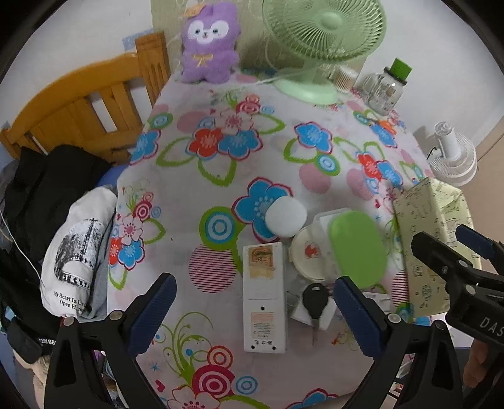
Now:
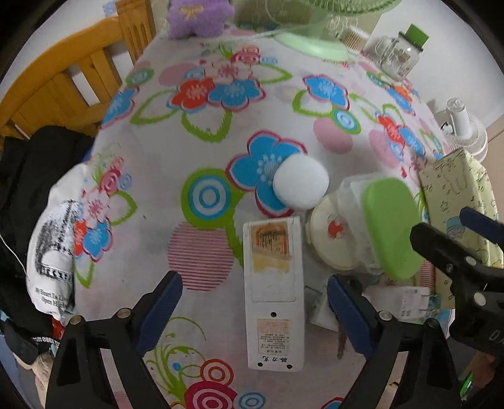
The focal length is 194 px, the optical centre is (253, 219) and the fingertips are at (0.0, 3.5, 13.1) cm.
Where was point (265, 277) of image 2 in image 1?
[256, 282]
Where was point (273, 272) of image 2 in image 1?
[262, 279]
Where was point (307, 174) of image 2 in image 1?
[289, 212]
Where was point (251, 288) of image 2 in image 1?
[247, 290]
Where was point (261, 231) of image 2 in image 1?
[255, 251]
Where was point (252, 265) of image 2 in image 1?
[248, 274]
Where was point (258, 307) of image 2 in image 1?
[252, 303]
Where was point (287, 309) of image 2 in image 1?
[271, 304]
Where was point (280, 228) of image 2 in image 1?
[267, 250]
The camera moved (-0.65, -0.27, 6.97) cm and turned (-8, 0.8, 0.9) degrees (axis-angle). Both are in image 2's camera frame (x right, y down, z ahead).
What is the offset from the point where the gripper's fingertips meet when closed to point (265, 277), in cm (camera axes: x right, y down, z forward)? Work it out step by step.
Same point in image 1: (256, 282)
Lens distortion: too large to triangulate
Depth by eye ≈ 13.3 cm
Right of the camera = (x − centre x) × depth / focal length = (265 − 253) × 13.3 / 194 = 0.8 cm
Down from the camera = (y − centre y) × depth / focal length = (277 − 219) × 13.3 / 194 = 4.0 cm
Offset = (right, down, depth) − fingertips = (0.8, 4.0, 13.3) − (0.0, 3.5, 13.1) = (0.8, 0.5, 0.2) cm
Would the fingertips close on that exact spot? yes
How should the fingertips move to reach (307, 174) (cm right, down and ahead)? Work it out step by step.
Same point in image 1: (289, 212)
Lens distortion: small
With the camera's turn undone = (289, 212) rotated by (8, -0.8, -0.9) degrees = (286, 184)
Disparity in x = 286 − 307 = -21 px
Pixels from centre = 286 − 253 = 33 px
Depth = (focal length × move right − pixels from centre × move ahead) / disparity = (194 × (-0.65) − 33 × 6.97) / (-21) = (-126.1 − 230.01) / (-21) = -356.11 / (-21) = 17.0 cm
Right of the camera ≈ 4.9 cm
Down from the camera ≈ -4.1 cm
Offset = (right, down, depth) − fingertips = (4.9, -4.1, 17.0) − (0.0, 3.5, 13.1) = (4.9, -7.6, 3.9) cm
Would the fingertips close on that exact spot? no
